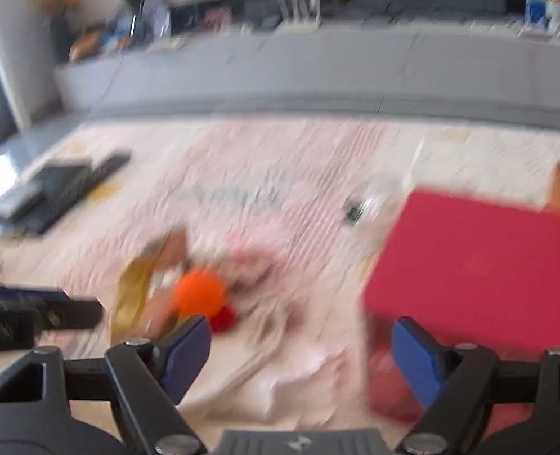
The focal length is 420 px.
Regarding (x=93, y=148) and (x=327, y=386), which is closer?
(x=327, y=386)

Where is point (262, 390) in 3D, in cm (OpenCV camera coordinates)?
(-1.2, 10.3, 25.4)

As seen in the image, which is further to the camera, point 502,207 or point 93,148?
point 93,148

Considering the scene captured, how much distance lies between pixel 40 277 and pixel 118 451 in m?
0.477

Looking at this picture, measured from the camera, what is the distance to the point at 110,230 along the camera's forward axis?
0.501 m

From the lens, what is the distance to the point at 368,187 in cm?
39.7

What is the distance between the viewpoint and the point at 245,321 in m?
0.328

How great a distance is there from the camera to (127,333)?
0.291 meters

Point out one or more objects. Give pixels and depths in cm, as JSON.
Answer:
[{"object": "red box", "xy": [473, 272], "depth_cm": 20.6}, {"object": "orange ball", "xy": [197, 292], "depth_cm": 31.0}]

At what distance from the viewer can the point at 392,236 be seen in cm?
24.1

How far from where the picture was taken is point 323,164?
53.5cm

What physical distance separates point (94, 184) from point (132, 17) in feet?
5.840

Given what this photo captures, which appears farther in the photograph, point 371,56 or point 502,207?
point 371,56

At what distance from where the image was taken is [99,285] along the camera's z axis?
0.420 m

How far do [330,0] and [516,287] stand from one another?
1860 millimetres

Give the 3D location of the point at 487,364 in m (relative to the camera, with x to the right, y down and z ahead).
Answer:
(0.045, 0.030, 0.082)

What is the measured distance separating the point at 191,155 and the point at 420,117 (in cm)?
115.5

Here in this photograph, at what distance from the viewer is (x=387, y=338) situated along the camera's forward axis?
214mm
